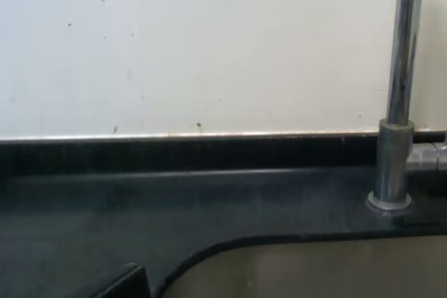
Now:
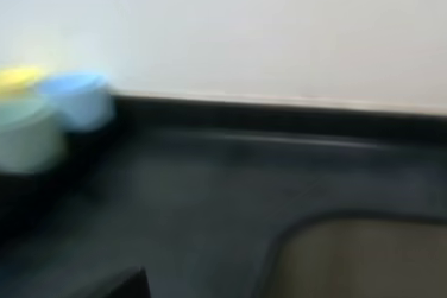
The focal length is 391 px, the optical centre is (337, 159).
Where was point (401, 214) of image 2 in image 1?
[301, 235]
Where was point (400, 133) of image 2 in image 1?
[297, 157]
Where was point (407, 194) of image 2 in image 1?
[307, 215]
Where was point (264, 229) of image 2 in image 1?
[146, 272]
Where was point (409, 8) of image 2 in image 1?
[290, 31]
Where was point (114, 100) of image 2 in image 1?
out of view
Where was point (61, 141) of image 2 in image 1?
out of view
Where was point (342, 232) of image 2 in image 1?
[240, 263]
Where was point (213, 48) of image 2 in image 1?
[82, 82]
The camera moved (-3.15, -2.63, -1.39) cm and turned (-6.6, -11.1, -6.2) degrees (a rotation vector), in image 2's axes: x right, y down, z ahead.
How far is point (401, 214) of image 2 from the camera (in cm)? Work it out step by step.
Match in image 1: (301, 235)
Lens distortion: small
Corrected for the turn = (301, 235) rotated by (6.6, 11.1, 6.2) degrees = (371, 189)
Parallax in x = 371 - 401 = -30 px
Pixels from centre = 371 - 337 = 34 px
Depth = (focal length * move right - pixels from centre * move ahead) / parallax = (391 * (-3.15) - 34 * (-1.39)) / (-30) = (-1231.65 - (-47.26)) / (-30) = -1184.39 / (-30) = 39.5 cm
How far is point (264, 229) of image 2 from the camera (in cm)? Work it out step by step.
Match in image 1: (146, 272)
Lens distortion: small
Corrected for the turn = (146, 272) rotated by (6.6, 11.1, 6.2) degrees = (228, 203)
Parallax in x = 228 - 264 = -36 px
Pixels from centre = 228 - 337 = -109 px
Depth = (focal length * move right - pixels from centre * move ahead) / parallax = (391 * (-3.15) - (-109) * (-1.39)) / (-36) = (-1231.65 - 151.51) / (-36) = -1383.16 / (-36) = 38.4 cm
